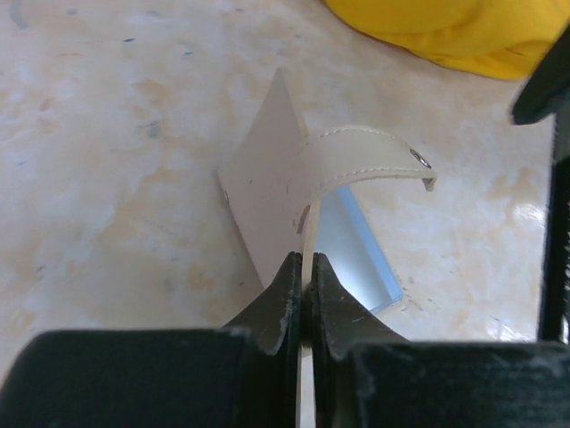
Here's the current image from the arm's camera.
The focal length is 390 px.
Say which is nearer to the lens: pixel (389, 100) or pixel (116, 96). Pixel (116, 96)
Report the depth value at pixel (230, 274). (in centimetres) 20.4 cm
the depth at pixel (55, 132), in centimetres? 20.8 cm
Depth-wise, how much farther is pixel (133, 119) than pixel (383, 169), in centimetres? 10.4 cm
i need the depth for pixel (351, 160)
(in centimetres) 11.8 cm
